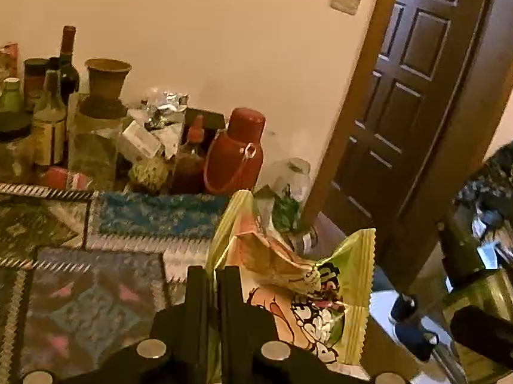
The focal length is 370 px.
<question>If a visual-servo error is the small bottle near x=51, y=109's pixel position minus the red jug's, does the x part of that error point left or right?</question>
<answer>left</answer>
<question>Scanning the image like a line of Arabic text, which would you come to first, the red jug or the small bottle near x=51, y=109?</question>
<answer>the red jug</answer>
